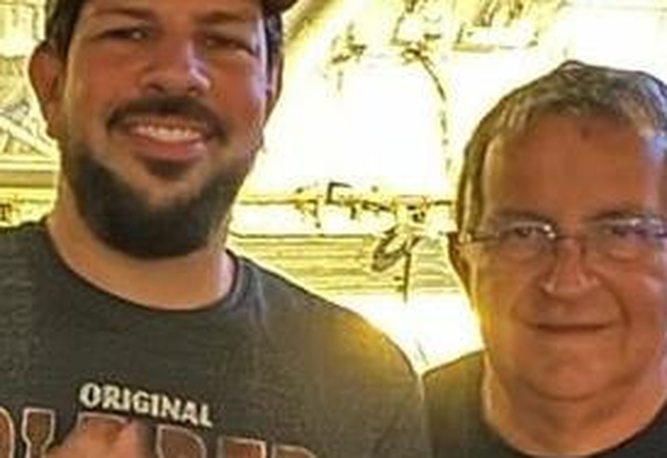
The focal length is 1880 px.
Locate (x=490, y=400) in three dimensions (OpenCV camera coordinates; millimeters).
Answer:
(112, 122, 1334)

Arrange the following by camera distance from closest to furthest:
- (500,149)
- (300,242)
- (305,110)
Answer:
(500,149)
(300,242)
(305,110)

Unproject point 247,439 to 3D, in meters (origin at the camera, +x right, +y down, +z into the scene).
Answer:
(-0.05, 0.12, 1.09)

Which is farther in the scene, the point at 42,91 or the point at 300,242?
the point at 300,242

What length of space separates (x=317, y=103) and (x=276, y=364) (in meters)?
4.99

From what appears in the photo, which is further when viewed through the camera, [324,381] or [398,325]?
[398,325]

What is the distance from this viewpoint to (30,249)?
112 centimetres

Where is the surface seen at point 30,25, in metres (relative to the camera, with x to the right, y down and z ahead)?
(-0.80, -0.54, 5.00)

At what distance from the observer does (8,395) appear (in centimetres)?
107

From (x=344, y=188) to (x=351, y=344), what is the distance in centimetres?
405

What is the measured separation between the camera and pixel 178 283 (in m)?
1.10

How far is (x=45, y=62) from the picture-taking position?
3.77 feet

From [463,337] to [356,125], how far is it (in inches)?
37.3

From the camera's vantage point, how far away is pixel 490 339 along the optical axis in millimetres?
1308

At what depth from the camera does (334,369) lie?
3.67ft

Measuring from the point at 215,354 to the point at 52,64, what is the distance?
0.68 ft

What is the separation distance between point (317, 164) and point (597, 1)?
46.3 inches

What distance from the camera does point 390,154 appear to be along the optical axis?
20.3 feet

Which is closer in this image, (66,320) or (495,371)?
(66,320)

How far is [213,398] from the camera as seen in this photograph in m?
1.08

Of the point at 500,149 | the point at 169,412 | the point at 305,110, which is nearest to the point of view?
the point at 169,412

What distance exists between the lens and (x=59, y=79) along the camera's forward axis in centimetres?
113

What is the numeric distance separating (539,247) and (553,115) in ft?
0.29
